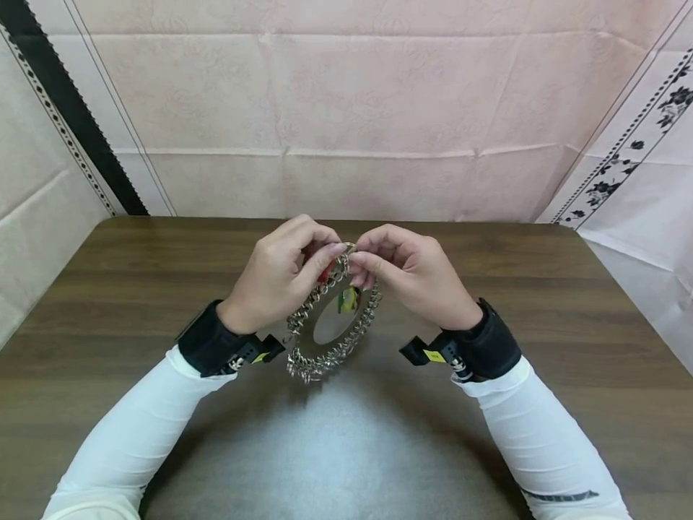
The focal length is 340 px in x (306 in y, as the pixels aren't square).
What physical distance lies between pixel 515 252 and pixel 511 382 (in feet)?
1.42

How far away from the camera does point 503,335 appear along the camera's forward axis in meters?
0.31

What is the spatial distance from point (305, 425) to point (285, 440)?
1.19 inches

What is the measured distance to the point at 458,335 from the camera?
319 millimetres

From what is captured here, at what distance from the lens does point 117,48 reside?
0.46 m

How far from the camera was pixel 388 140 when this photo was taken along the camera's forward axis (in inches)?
22.80

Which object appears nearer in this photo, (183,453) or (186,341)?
(186,341)

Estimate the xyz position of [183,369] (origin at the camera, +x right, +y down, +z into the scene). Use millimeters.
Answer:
(-150, 112, 306)

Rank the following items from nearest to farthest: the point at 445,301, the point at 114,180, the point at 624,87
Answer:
the point at 445,301 < the point at 624,87 < the point at 114,180

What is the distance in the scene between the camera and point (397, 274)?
0.32 meters

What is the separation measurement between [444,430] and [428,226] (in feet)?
1.51

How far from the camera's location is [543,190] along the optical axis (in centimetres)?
74.0

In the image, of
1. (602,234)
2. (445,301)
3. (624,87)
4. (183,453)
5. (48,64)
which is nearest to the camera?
(445,301)

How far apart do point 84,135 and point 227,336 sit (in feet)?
1.75

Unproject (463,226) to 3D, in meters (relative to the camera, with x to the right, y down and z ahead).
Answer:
(0.253, -0.081, 0.760)

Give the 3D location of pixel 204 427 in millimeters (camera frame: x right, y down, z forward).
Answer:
(-181, 236, 423)

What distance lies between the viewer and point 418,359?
35.8 centimetres

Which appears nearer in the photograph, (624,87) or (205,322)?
(205,322)

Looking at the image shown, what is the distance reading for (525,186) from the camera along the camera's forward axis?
28.37 inches

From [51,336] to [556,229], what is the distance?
95.3 cm

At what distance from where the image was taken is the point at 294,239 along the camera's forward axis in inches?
11.56

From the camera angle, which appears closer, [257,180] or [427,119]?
[427,119]

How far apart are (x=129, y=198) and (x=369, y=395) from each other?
0.62 meters
